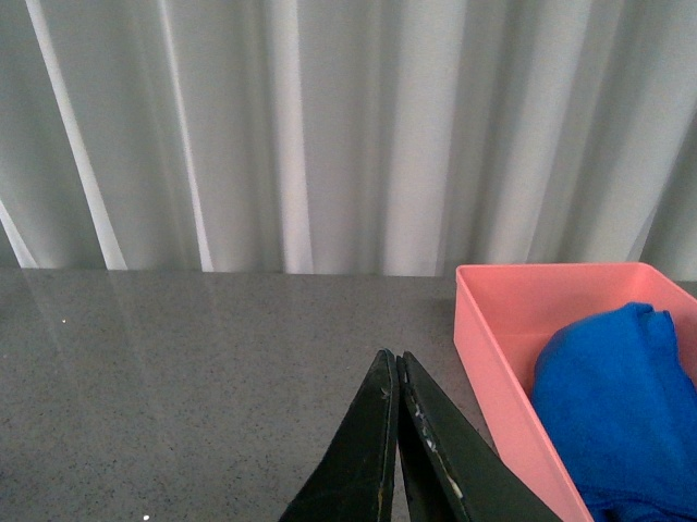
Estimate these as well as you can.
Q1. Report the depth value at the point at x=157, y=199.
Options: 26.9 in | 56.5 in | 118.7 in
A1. 26.9 in

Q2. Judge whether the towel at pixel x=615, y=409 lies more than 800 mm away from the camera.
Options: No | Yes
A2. No

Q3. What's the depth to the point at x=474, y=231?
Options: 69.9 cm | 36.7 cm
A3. 69.9 cm

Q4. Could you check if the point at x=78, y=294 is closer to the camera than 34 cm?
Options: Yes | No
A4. No

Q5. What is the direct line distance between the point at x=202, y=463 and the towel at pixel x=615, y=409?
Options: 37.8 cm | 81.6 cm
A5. 37.8 cm

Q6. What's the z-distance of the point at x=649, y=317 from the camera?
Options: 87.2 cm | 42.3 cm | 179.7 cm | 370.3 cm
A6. 42.3 cm

